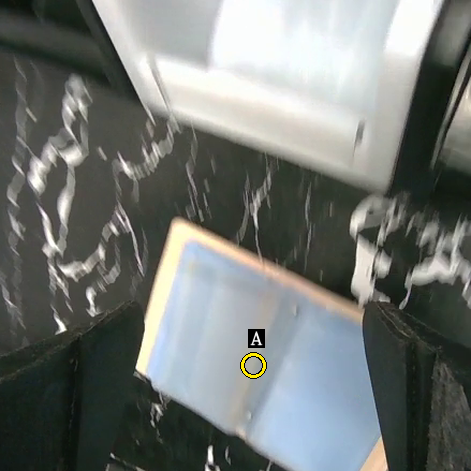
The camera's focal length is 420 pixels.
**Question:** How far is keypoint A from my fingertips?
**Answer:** The fingertips are 9.1 centimetres from keypoint A.

